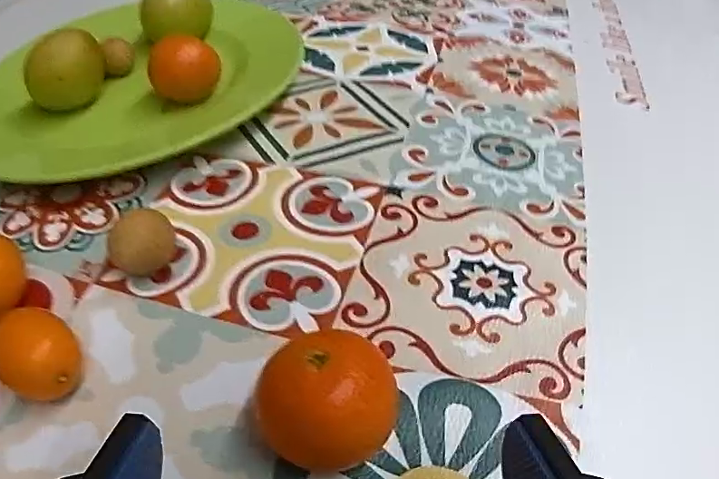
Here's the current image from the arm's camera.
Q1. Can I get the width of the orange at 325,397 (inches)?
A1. 1.6 in

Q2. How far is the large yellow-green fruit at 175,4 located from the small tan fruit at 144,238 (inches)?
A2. 7.8 in

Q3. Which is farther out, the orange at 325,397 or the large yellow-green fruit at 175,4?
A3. The large yellow-green fruit

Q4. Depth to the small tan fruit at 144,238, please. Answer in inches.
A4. 8.0 in

